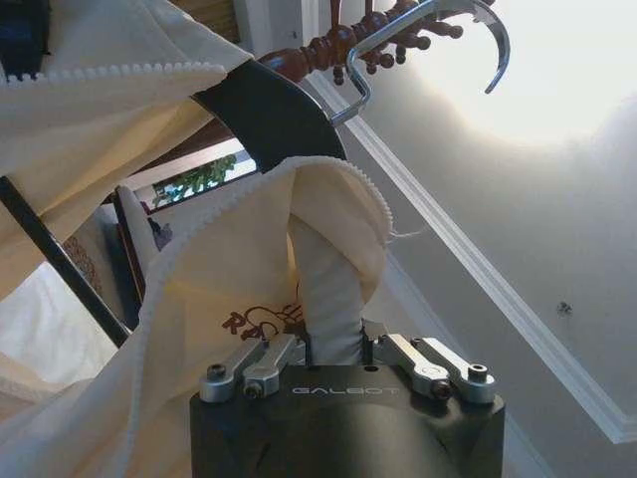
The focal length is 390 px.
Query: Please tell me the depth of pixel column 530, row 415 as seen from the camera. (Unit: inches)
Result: 116 in
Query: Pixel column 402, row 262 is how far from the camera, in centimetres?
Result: 390 cm
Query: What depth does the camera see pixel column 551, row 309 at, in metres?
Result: 2.46 m
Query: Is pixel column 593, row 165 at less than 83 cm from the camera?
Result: no
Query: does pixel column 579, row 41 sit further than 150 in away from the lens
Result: no
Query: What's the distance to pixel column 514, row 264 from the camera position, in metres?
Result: 2.60 m
